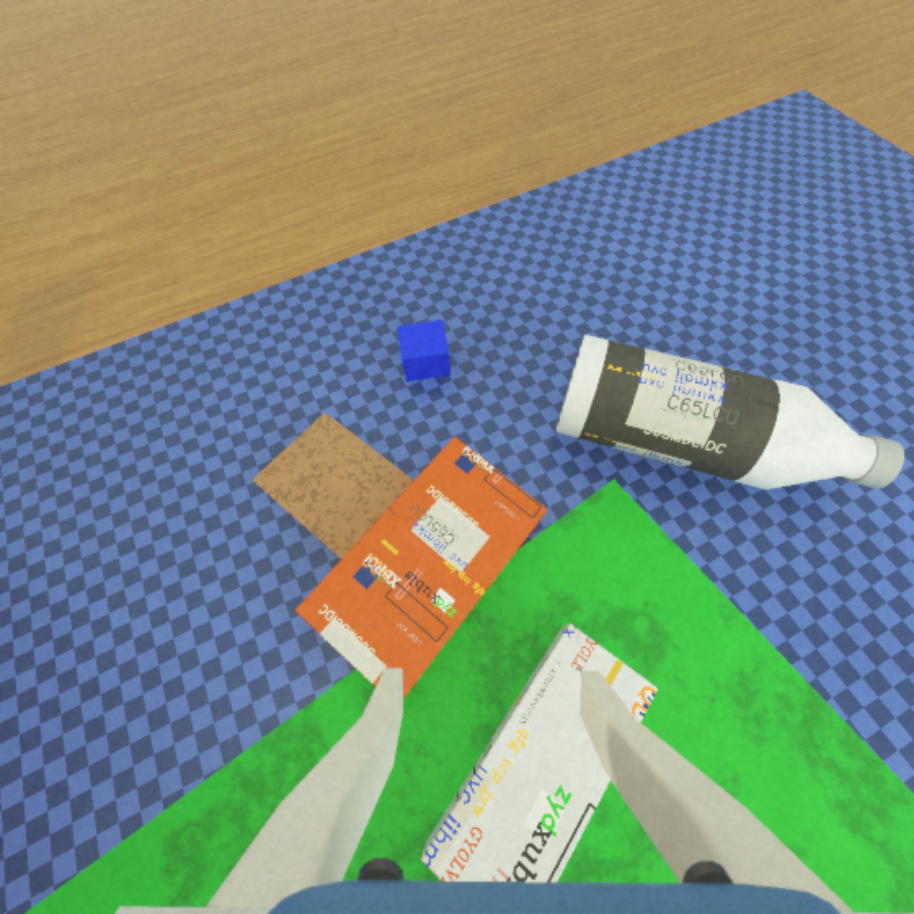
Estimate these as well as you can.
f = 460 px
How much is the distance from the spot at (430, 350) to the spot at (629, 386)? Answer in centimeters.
14.1
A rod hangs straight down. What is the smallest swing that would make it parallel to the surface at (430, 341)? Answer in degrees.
90
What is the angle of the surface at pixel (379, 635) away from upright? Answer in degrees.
82
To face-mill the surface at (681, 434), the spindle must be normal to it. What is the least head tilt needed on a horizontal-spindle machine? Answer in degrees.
31
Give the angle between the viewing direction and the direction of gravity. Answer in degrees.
26
